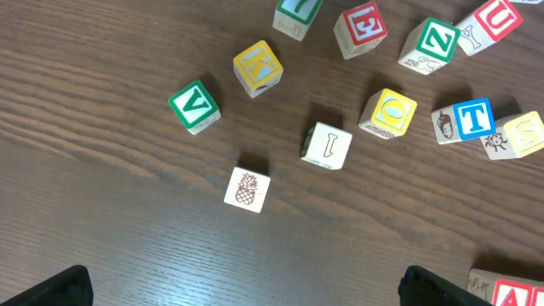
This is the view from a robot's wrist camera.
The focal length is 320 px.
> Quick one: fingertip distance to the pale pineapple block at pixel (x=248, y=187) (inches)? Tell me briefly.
approx 6.2 inches
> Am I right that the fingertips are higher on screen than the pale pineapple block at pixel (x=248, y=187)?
No.
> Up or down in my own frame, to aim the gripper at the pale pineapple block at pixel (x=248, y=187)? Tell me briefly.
It's down.
